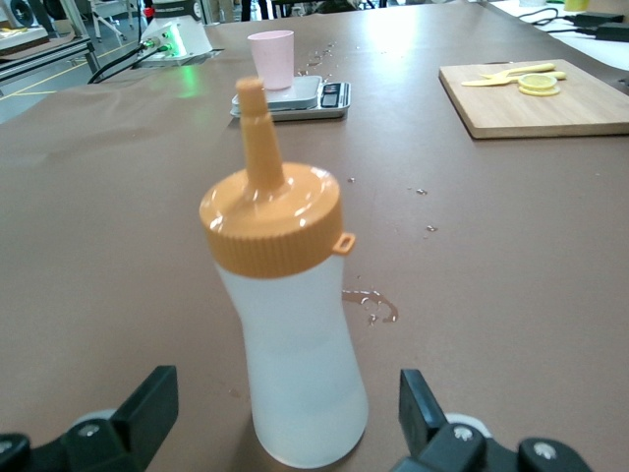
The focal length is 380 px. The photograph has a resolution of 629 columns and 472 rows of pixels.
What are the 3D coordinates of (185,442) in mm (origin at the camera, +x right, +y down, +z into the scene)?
(-80, 124, 228)

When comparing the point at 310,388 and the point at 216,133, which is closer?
the point at 310,388

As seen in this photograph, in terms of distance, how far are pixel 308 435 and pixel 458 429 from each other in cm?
11.4

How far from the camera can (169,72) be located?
1.014 m

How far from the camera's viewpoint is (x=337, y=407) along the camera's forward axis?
20.0cm

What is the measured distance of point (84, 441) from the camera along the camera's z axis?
0.100 m

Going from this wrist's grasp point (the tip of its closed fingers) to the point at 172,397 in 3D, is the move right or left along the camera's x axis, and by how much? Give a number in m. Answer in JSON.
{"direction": "left", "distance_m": 0.045}

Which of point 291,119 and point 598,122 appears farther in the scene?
point 291,119

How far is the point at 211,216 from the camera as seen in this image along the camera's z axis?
0.131 metres

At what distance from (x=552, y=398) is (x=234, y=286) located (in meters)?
0.211

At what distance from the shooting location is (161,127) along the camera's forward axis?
0.675 metres

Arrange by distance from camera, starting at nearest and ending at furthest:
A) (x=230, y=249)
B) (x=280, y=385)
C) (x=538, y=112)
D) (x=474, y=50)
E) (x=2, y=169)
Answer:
1. (x=230, y=249)
2. (x=280, y=385)
3. (x=538, y=112)
4. (x=2, y=169)
5. (x=474, y=50)

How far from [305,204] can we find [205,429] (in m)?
0.179

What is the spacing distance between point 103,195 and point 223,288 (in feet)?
0.886

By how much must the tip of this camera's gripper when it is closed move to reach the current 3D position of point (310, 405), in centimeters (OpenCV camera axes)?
(0.7, 2.3, 2.4)

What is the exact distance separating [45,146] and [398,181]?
609mm

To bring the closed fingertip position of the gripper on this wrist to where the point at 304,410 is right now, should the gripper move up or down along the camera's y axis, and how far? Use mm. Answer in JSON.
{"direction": "down", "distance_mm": 26}

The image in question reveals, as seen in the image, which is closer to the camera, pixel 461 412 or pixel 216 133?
pixel 461 412

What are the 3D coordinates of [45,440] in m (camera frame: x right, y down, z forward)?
(-0.170, 0.127, 0.237)

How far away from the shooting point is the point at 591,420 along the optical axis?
0.217m

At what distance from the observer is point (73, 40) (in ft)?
5.861

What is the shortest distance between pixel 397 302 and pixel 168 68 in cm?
104.2

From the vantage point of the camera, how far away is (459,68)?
0.752 m

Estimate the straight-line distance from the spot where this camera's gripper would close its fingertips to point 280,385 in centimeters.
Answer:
1.8

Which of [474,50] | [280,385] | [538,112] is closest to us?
[280,385]

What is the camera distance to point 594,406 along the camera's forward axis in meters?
0.223

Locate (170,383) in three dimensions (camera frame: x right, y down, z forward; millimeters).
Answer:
(-55, 55, 143)
